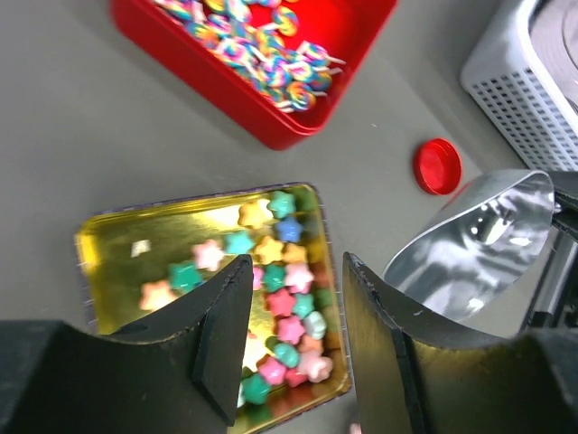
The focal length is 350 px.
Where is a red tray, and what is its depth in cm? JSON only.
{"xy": [226, 90], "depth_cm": 27.0}
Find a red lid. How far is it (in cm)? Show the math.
Location: (437, 166)
Edge pixels: (437, 137), (437, 194)
Size in the image = 194 - 137 = 57 px
True size ≈ 6.4 cm
Depth = focal length * true size / size in the image = 350 * 6.4 / 57 = 39.3 cm
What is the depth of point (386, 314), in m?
0.084
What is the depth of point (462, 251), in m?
0.170
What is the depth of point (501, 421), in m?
0.039
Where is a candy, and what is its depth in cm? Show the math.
Location: (291, 300)
Edge pixels: (269, 309), (294, 298)
Size in the image = sqrt((294 - 269)^2 + (309 - 298)^2) = 27 px
True size ≈ 2.3 cm
Depth = focal length * true size / size in the image = 350 * 2.3 / 27 = 29.8 cm
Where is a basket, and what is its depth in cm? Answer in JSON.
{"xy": [506, 81], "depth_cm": 37.7}
